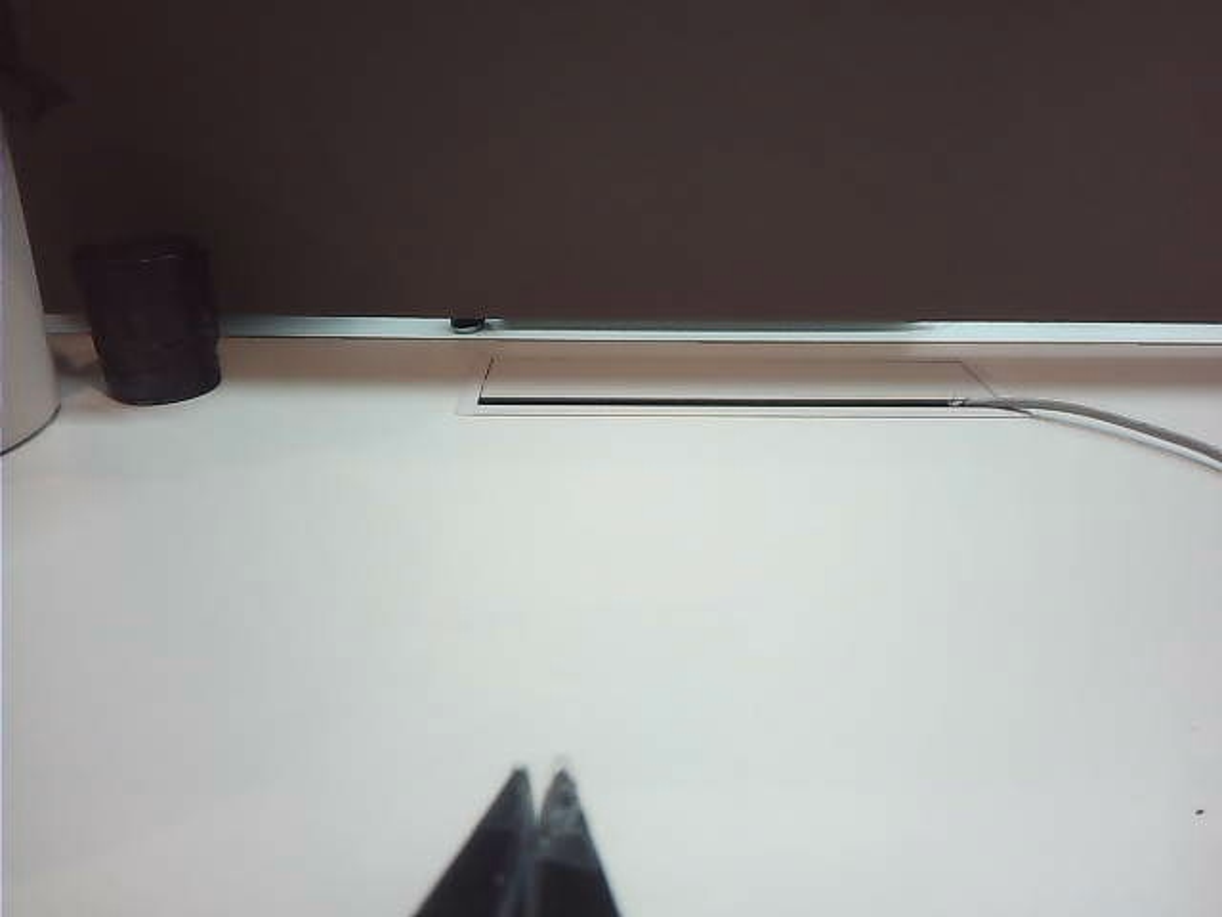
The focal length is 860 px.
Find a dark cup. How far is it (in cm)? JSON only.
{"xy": [146, 287], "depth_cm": 56.7}
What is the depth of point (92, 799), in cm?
30.1
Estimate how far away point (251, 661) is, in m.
0.37
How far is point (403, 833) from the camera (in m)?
0.29
